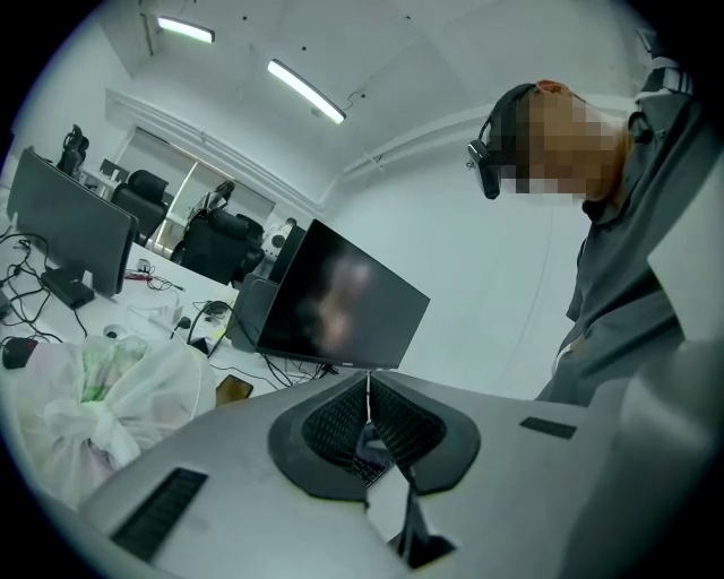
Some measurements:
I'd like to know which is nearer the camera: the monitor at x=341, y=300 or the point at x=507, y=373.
Looks like the monitor at x=341, y=300.
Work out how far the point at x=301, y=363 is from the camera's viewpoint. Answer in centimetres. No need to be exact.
Approximately 60 centimetres.
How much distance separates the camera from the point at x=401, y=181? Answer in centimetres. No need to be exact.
The camera is 199 centimetres from the point at x=401, y=181.
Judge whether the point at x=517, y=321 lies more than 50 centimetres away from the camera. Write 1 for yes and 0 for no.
1
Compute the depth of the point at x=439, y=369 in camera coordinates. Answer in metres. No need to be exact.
Depth: 0.93 metres.
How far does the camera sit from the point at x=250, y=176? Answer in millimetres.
2208 millimetres.
